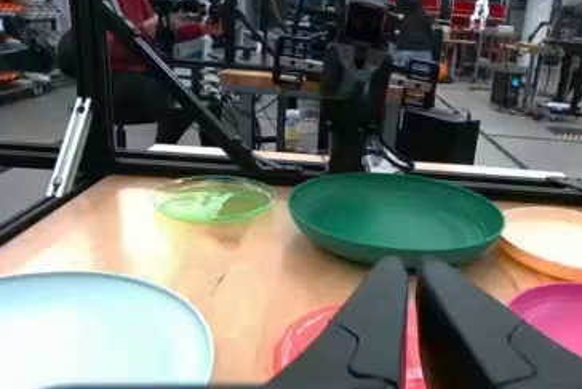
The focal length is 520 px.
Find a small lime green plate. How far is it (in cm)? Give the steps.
Location: (210, 200)
Endpoints: (155, 200), (272, 200)
Size in the image = 272 − 155 = 117 px
Actual size ≈ 14.5 cm
Distance from the camera = focal length × actual size / size in the image = 520 × 14.5 / 117 = 64.4 cm
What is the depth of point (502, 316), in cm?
7.8
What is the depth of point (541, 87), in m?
5.187
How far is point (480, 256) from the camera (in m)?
0.576
